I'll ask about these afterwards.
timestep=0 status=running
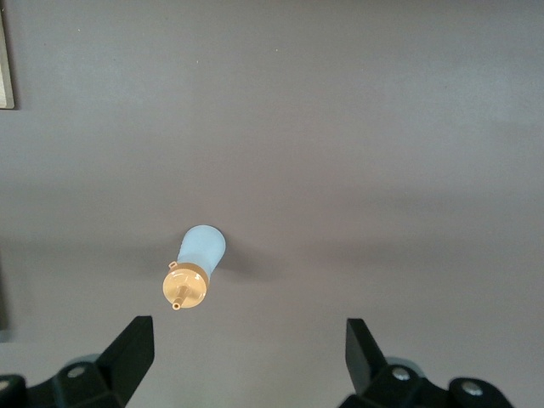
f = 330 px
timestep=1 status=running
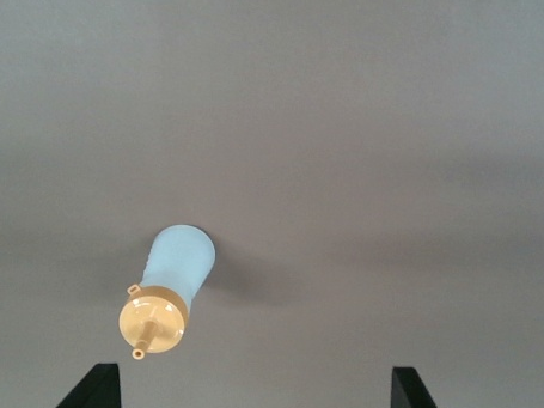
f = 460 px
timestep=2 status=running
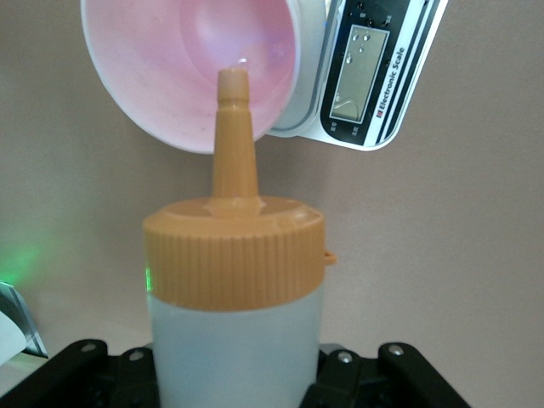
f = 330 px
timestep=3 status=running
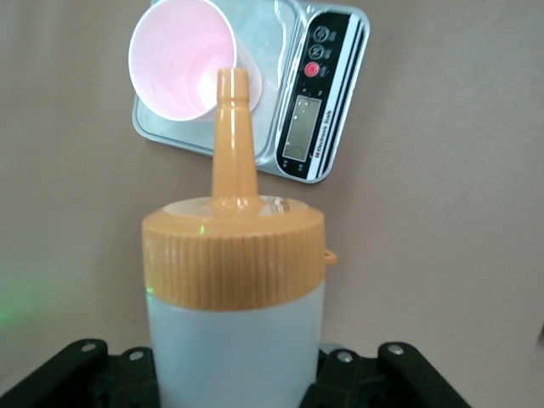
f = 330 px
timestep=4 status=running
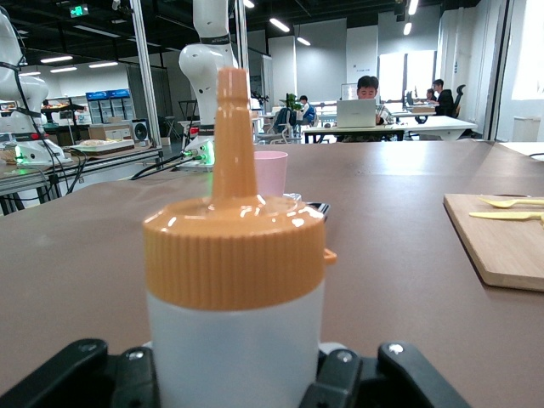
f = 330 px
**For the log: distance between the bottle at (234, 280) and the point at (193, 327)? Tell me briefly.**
It's about 17 mm.

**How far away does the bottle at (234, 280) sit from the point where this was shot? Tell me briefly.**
I'd estimate 79 mm.

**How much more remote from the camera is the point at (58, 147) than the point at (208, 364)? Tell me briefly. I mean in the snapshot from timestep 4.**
Close to 1485 mm.

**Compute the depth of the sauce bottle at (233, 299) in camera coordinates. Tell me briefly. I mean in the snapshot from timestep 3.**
Around 75 mm.

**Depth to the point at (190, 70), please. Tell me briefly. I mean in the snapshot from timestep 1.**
Maybe 474 mm.

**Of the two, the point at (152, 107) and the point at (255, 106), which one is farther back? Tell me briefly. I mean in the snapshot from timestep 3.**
The point at (255, 106) is the more distant one.

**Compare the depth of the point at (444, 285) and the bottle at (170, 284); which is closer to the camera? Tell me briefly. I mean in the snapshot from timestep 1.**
The bottle at (170, 284) is nearer.

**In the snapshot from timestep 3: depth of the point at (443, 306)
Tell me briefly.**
It's about 287 mm away.

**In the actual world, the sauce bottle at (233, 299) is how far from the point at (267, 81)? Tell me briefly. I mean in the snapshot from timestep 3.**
About 239 mm apart.

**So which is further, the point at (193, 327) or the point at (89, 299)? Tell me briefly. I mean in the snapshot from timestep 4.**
It would be the point at (89, 299).

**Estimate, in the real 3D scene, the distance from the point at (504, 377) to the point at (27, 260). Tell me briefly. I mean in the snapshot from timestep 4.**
About 577 mm apart.

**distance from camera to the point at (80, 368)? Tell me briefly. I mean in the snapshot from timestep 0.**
107 mm from the camera.

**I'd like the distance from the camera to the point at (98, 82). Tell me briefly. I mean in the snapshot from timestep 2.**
The camera is 260 mm from the point at (98, 82).

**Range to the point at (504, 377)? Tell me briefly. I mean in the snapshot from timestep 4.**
Around 234 mm.

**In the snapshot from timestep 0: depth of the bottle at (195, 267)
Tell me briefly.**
404 mm or so.

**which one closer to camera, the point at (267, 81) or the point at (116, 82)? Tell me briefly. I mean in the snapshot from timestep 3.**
The point at (267, 81), it seems.

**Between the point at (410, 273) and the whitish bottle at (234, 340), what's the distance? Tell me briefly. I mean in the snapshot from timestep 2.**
approx 256 mm

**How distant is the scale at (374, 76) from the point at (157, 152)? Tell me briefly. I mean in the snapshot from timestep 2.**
It comes to 187 mm.

